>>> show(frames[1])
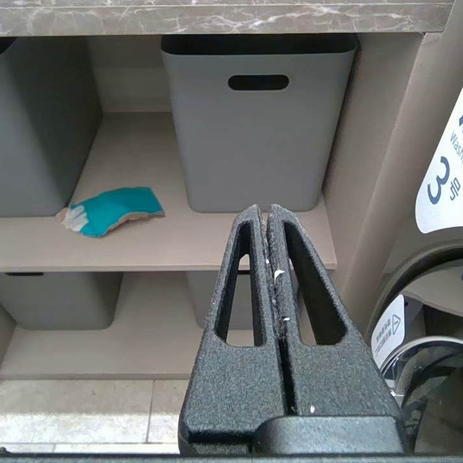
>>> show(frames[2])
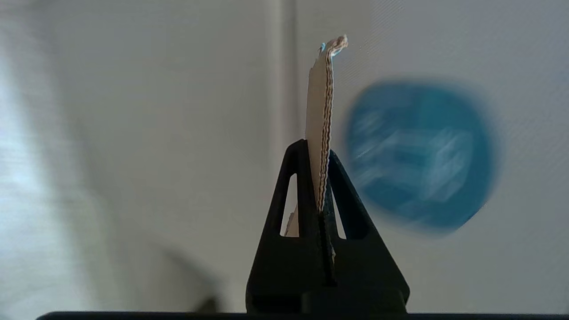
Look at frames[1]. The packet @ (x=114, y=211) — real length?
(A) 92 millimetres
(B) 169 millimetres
(B) 169 millimetres
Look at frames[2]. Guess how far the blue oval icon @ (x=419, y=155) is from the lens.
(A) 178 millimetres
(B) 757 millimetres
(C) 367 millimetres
(A) 178 millimetres
